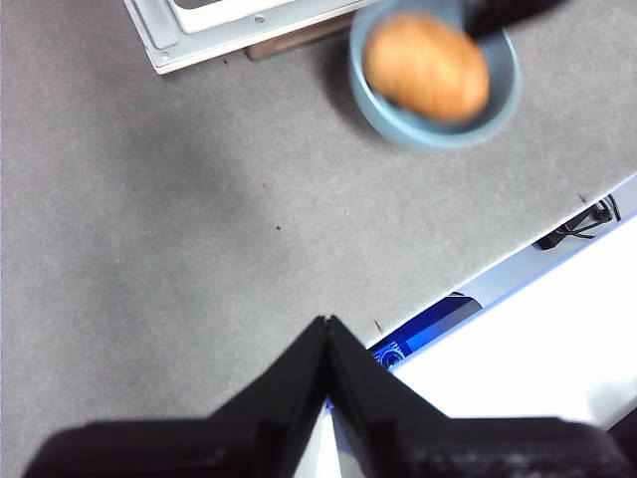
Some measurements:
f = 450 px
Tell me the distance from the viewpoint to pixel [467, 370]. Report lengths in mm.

356mm from the camera.

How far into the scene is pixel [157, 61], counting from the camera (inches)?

Depth: 12.4in.

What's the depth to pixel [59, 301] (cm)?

Looks like 32.0cm.

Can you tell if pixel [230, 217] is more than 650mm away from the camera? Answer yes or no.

No

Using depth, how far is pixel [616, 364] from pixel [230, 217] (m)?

~0.336m

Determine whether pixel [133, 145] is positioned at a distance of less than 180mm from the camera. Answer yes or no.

No

